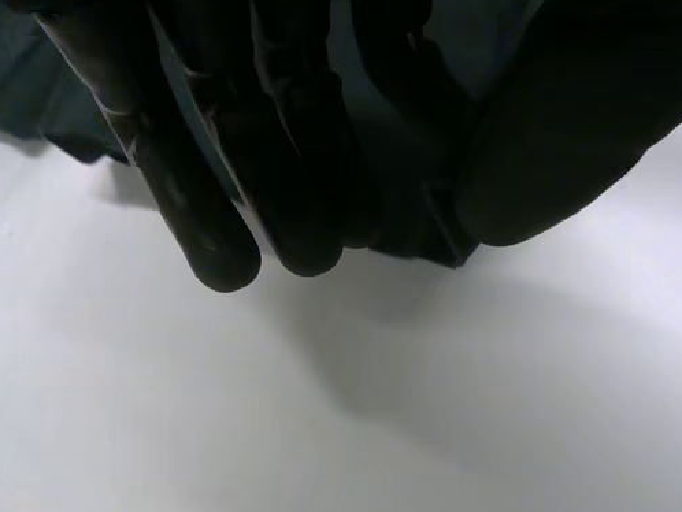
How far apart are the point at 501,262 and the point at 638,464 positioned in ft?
0.271

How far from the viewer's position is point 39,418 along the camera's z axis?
0.837 ft

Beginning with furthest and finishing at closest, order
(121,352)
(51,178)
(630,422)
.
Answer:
(51,178) → (121,352) → (630,422)

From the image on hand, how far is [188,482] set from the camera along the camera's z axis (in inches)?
8.70

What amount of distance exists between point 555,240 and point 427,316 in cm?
5.5

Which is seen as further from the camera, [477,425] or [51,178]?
[51,178]

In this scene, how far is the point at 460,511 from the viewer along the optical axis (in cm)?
18.2

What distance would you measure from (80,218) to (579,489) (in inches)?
10.15

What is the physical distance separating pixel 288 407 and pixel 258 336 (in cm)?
3.3

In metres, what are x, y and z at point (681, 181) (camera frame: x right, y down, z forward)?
(0.120, -0.026, 0.184)

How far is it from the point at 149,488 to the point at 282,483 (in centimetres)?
6.2

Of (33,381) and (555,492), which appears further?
(33,381)

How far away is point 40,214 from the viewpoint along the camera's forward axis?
29.1cm

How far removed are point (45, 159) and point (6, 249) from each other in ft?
0.175

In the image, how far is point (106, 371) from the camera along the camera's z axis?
0.249 m

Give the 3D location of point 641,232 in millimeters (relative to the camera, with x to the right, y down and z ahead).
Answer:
(107, -9, 185)

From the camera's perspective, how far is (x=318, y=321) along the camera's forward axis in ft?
0.723

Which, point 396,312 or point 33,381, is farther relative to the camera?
point 33,381

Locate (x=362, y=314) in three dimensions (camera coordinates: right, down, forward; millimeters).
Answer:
(9, 23, 215)

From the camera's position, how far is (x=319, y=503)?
200mm

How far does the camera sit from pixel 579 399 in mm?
178

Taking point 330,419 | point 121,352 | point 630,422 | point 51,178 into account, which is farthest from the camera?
point 51,178

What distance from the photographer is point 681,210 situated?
0.595 feet
